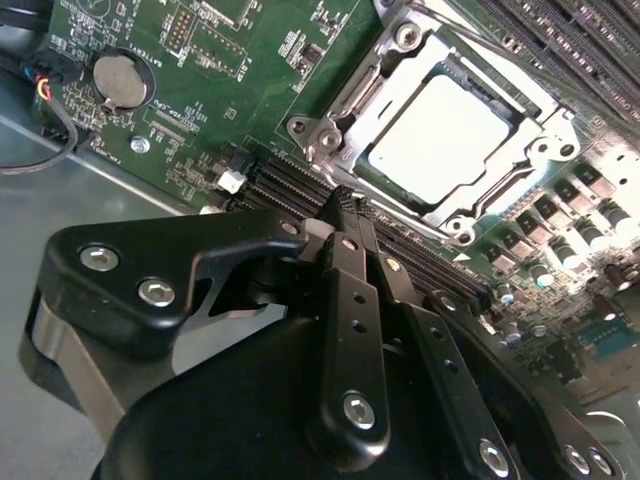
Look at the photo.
Input: Determine whether the point at x=98, y=208 is positioned at a distance of less than 2.9 inches from the camera. (yes/no)
Output: No
Input: Is the point at x=497, y=331 more remote from the camera than the point at x=112, y=273? (yes/no)
Output: Yes
Input: Compare the depth of the point at x=480, y=64 and the point at x=224, y=356. Which is farther?
Output: The point at x=480, y=64
